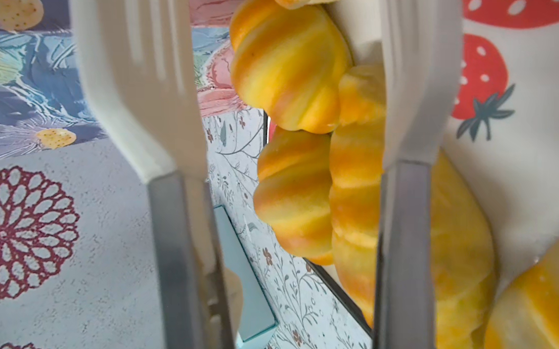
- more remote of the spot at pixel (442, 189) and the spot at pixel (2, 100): The spot at pixel (2, 100).
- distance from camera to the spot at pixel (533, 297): 106 mm.
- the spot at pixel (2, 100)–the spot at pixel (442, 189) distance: 238 mm.
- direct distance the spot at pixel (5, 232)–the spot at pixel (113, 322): 246 mm.
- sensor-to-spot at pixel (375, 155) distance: 144 mm.
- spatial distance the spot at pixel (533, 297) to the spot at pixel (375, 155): 69 mm.
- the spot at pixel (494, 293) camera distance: 136 mm.
